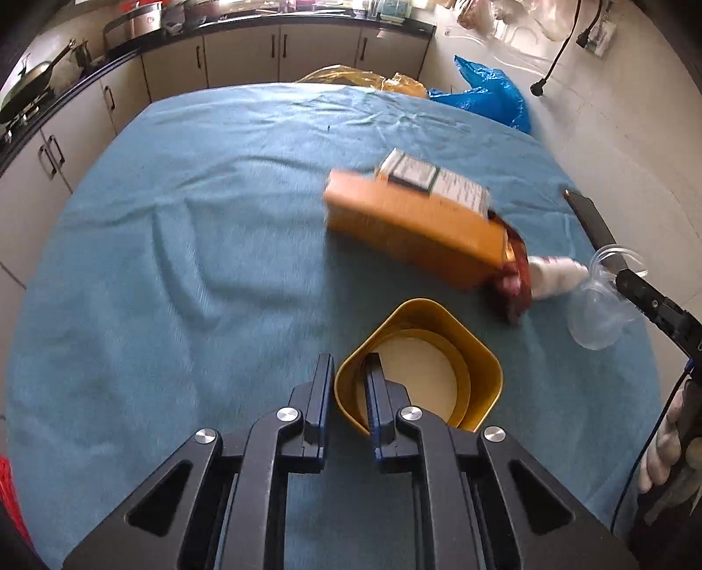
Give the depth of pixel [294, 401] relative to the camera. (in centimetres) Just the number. 8.8
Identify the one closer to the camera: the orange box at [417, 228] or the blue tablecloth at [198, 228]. orange box
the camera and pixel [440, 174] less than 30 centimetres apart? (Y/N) Y
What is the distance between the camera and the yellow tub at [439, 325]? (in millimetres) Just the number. 125
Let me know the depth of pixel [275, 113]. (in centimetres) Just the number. 24.8
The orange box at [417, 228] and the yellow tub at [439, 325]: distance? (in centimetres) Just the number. 4.8
